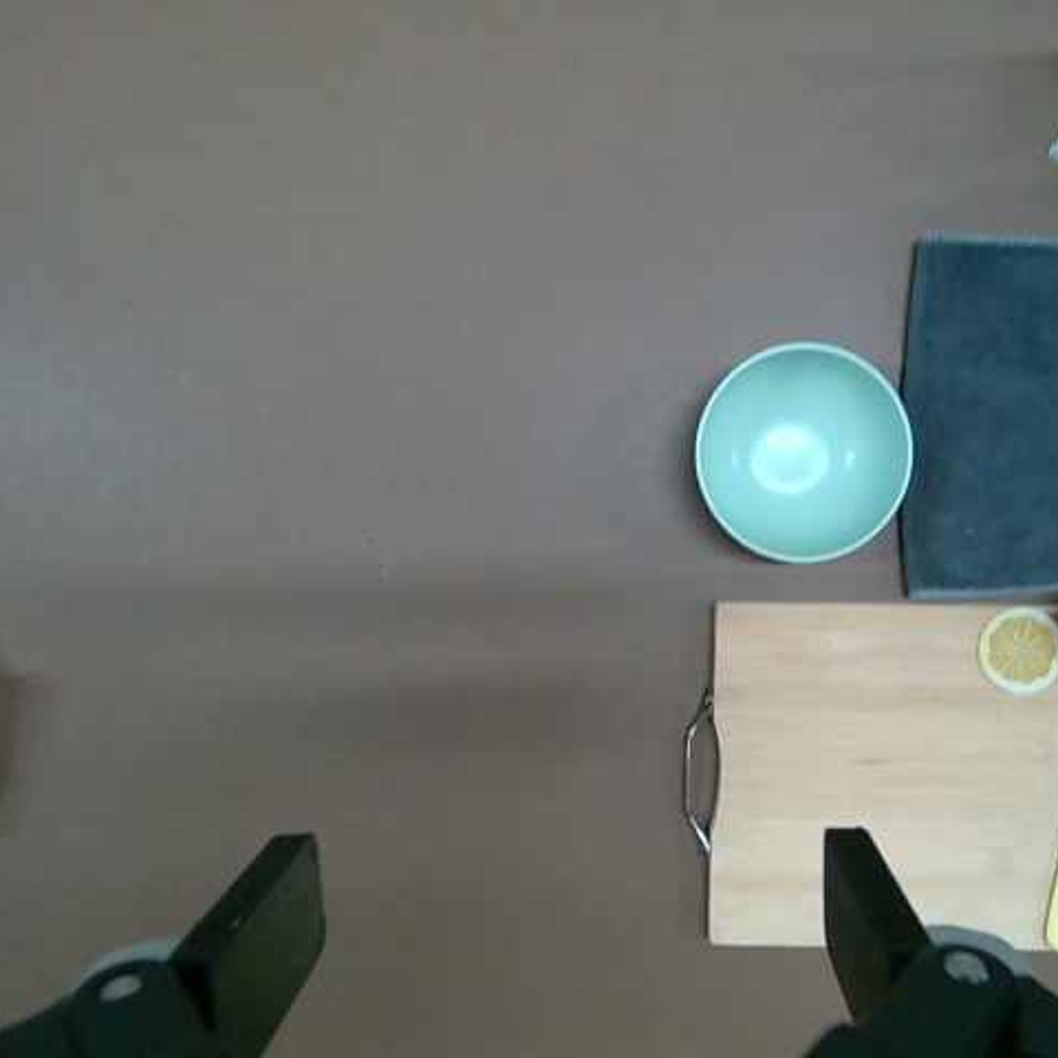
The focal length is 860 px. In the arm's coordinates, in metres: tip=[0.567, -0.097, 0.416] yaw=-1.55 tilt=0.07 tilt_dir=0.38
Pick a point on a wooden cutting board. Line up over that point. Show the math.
Wooden cutting board: pixel (858, 715)
Going straight down, the gripper lands at: (625, 590)
Gap right in the image ≈ 0.155 m
Gap up in the image ≈ -0.085 m
Image right, in the arm's axes = (cos(yaw), sin(yaw)) = (cos(-1.55), sin(-1.55)) = (0.021, -1.000)
Image up, in the arm's axes = (-sin(yaw), cos(yaw)) = (1.000, 0.021)
Move = gap right · image right + gap up · image up = 0.155 · (0.021, -1.000) + (-0.085) · (1.000, 0.021) = (-0.082, -0.157) m
New position = tip + move = (0.567, -0.097) + (-0.082, -0.157) = (0.485, -0.254) m
Distance to move = √((-0.082)² + (-0.157)²) = 0.177 m
Lined up already (within 0.02 m)? 0.177 ≥ 0.02, so no
